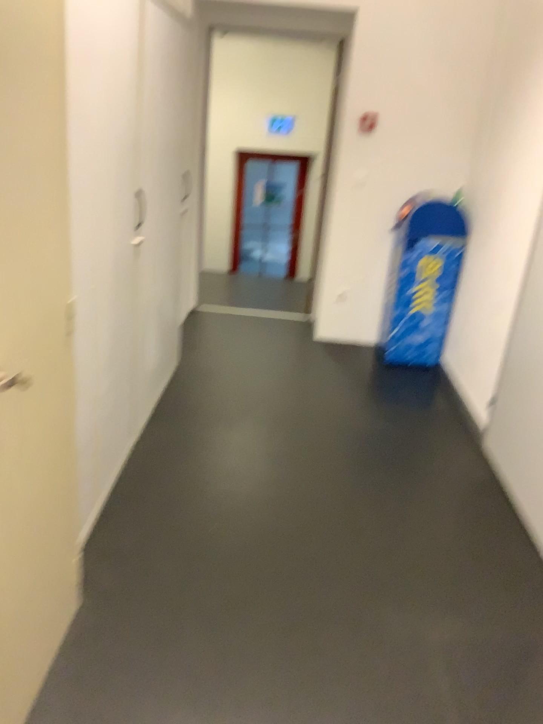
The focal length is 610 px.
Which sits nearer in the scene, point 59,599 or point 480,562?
point 59,599

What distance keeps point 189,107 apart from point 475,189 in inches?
77.1

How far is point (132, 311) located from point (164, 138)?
3.04 ft

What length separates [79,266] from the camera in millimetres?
1669

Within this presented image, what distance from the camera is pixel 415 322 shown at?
13.0 feet

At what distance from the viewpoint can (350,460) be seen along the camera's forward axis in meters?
2.88

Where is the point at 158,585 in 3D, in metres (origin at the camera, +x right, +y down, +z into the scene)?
(-0.37, 0.76, 2.00)

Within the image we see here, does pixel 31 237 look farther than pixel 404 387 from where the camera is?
No

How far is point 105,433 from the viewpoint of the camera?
2.26 metres

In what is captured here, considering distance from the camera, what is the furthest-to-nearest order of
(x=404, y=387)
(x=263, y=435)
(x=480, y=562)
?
1. (x=404, y=387)
2. (x=263, y=435)
3. (x=480, y=562)

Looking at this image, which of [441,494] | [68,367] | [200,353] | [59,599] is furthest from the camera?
[200,353]

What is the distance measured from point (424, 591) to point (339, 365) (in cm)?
209

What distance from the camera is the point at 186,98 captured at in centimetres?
393

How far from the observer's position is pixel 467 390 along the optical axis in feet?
11.4

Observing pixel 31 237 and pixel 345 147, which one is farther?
pixel 345 147

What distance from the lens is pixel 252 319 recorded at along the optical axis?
4762mm

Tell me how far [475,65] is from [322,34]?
3.41ft

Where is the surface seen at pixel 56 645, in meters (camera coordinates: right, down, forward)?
(-0.60, 0.82, 1.71)

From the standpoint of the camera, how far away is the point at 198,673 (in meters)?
1.69

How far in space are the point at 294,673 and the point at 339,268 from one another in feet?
9.82

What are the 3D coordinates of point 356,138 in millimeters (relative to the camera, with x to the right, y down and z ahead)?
(566, -1418, 4000)

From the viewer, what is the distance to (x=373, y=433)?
3170 mm

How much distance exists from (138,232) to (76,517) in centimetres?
120
